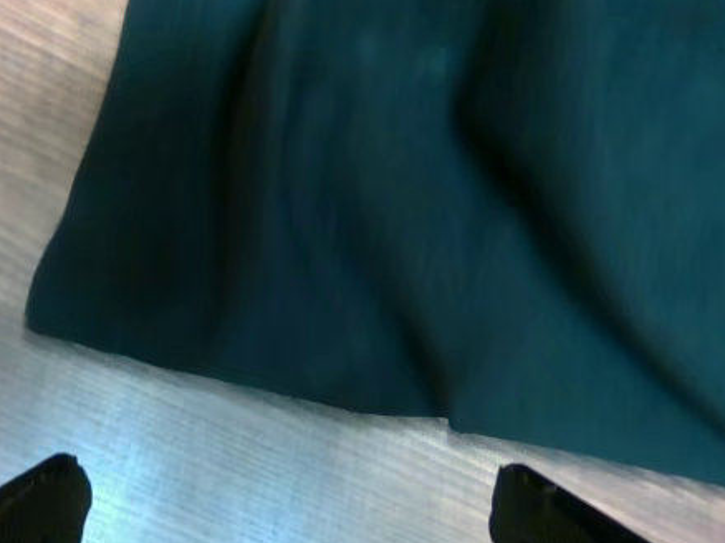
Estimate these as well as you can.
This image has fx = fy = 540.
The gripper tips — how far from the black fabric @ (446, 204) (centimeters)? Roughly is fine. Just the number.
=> 8
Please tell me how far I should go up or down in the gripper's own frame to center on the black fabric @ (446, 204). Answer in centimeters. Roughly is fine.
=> up 3
